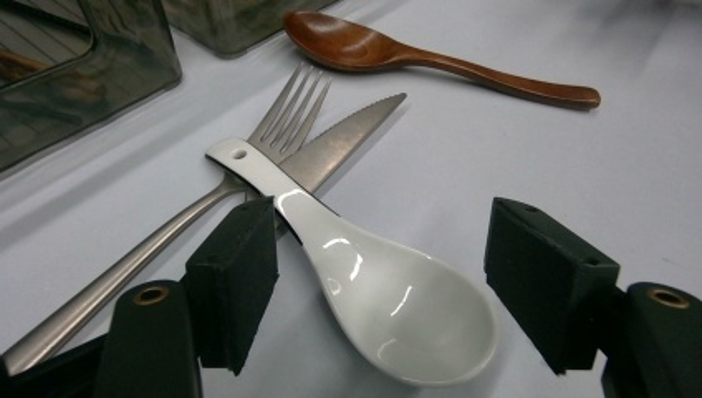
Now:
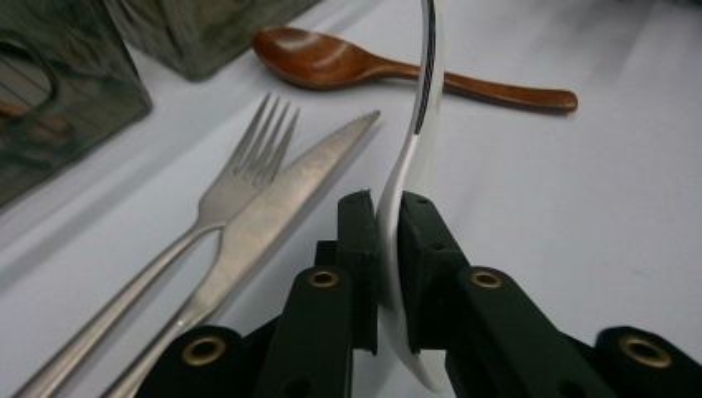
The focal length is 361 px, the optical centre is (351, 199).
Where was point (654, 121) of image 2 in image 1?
[678, 120]
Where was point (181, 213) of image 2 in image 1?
[206, 174]
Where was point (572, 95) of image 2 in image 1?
[594, 92]
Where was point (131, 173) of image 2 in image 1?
[159, 135]
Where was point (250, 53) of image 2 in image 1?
[280, 36]
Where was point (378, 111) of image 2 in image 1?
[404, 94]
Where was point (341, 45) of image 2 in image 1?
[369, 33]
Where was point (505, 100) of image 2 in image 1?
[529, 91]
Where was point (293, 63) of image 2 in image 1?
[322, 47]
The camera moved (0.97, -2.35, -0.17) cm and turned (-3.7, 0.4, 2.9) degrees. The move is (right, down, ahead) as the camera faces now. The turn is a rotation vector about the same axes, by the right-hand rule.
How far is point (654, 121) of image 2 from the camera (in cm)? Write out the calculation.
Match in image 1: (678, 120)
Lens distortion: small
Corrected for the turn = (678, 120) rotated by (3.7, -0.4, -2.9) degrees = (674, 79)
Disparity in y = 79 - 121 = -42 px
Pixels from centre = 79 - 199 = -120 px
Depth = (focal length × move down - pixels from centre × move ahead) / disparity = (361 × (-2.35) - (-120) × (-0.17)) / (-42) = (-848.35 - 20.4) / (-42) = -868.75 / (-42) = 20.7 cm
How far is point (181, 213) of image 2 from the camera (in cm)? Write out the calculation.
Match in image 1: (206, 174)
Lens distortion: small
Corrected for the turn = (206, 174) rotated by (3.7, -0.4, -2.9) degrees = (201, 158)
Disparity in y = 158 - 213 = -55 px
Pixels from centre = 158 - 199 = -41 px
Depth = (focal length × move down - pixels from centre × move ahead) / disparity = (361 × (-2.35) - (-41) × (-0.17)) / (-55) = (-848.35 - 6.97) / (-55) = -855.32 / (-55) = 15.6 cm
